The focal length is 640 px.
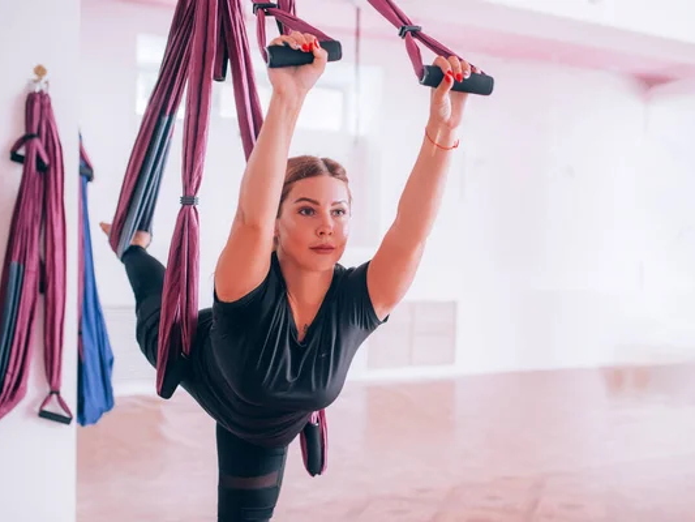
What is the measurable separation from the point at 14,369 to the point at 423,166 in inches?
52.8

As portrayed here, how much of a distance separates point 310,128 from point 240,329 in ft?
11.9

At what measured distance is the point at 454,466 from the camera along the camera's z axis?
10.4 ft

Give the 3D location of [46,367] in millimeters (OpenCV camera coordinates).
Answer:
(-842, 297, 1803)

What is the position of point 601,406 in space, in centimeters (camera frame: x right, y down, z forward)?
(178, 102, 452)

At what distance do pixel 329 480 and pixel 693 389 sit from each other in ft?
11.7

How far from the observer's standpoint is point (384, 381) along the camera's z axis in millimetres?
4785

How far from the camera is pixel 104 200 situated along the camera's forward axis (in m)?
3.87

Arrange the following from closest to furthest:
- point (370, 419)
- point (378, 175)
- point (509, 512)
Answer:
point (509, 512) → point (370, 419) → point (378, 175)

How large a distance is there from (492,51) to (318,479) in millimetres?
3430

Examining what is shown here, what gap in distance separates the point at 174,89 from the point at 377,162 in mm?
3542

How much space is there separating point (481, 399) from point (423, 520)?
2.00 metres

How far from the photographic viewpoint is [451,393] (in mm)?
4581

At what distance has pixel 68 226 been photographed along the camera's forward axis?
6.02 ft

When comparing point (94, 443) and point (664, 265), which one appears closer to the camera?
point (94, 443)

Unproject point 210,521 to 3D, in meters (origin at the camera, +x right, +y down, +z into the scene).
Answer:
(-0.52, 0.99, 2.45)

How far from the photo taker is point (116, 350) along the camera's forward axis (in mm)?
4033

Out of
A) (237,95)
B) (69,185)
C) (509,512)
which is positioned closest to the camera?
(237,95)

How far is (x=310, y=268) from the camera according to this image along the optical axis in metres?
1.01

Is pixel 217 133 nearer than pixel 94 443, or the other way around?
pixel 94 443

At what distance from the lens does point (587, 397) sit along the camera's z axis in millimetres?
4713

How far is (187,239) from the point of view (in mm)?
1012

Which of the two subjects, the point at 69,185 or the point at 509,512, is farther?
the point at 509,512
